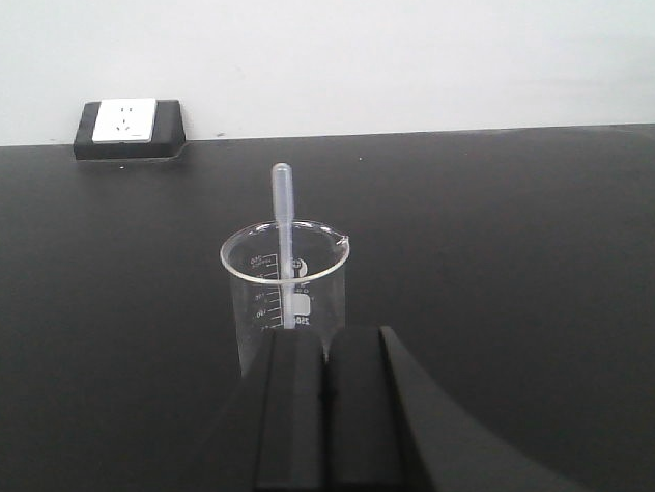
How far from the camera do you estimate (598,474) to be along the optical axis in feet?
0.867

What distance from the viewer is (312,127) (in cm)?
84.4

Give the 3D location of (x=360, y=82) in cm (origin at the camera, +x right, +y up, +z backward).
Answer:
(5.2, 26.1, -81.2)

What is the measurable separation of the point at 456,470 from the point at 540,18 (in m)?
0.854

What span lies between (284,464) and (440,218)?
492mm

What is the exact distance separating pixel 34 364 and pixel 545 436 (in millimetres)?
324

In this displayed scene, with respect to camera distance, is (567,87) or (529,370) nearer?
(529,370)

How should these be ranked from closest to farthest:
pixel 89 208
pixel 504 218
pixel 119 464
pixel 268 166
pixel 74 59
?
pixel 119 464 < pixel 504 218 < pixel 89 208 < pixel 268 166 < pixel 74 59

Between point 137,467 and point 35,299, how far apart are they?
0.714 feet

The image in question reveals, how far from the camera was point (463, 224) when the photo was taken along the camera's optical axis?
0.529 metres

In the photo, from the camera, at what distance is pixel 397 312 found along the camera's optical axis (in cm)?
39.3

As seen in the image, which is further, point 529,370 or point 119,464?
point 529,370

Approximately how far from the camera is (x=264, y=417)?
82 millimetres

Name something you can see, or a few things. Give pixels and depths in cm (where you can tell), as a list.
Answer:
- clear glass beaker (253,299)
- black bench (514,237): 50.0 cm
- transparent chemical (282,230)

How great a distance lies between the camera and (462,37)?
0.783m

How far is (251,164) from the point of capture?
72.7cm

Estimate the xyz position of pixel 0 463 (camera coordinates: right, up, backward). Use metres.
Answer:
(-0.174, -0.116, -0.278)

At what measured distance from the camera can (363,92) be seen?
2.690 feet
